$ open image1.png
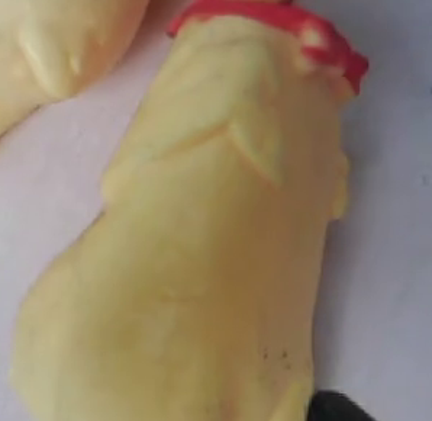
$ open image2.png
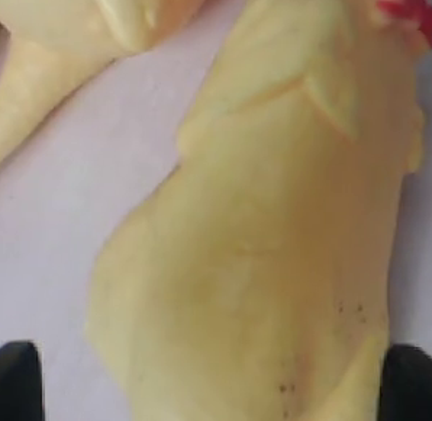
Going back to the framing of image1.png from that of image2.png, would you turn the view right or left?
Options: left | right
right
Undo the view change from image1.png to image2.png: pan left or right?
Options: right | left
right
